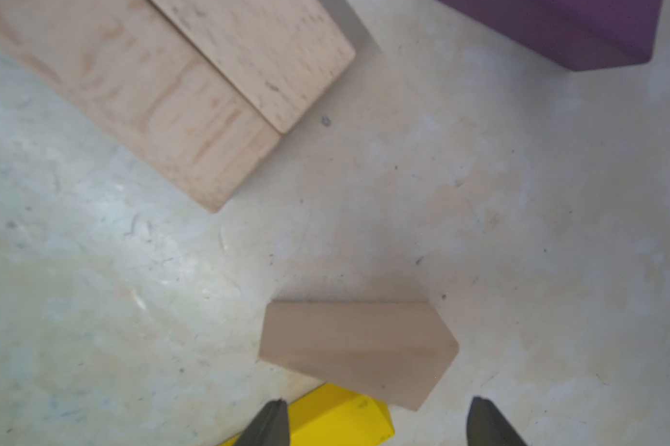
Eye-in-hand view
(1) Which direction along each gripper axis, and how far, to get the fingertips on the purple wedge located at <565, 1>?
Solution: 1.8 inches right, 3.8 inches up, 1.3 inches forward.
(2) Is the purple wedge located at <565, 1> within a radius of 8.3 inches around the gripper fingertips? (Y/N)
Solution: Y.
